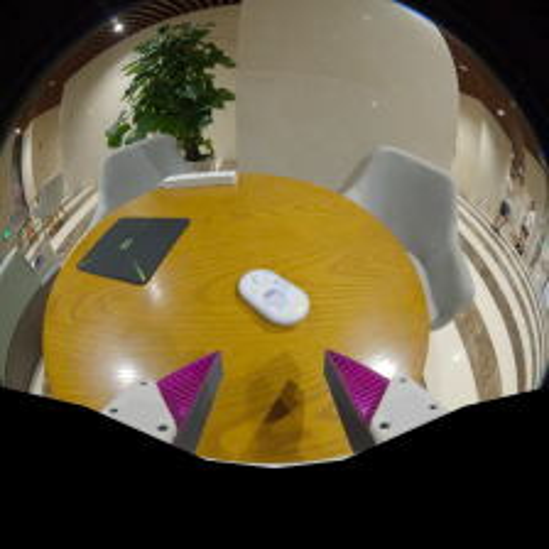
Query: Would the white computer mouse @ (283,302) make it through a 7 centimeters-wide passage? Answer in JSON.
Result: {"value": true}
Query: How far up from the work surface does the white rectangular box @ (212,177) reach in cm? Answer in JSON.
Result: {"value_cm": 3.0}
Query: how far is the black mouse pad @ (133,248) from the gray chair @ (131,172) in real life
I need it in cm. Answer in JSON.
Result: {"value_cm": 90.3}
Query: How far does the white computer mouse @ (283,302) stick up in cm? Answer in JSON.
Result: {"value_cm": 2.6}
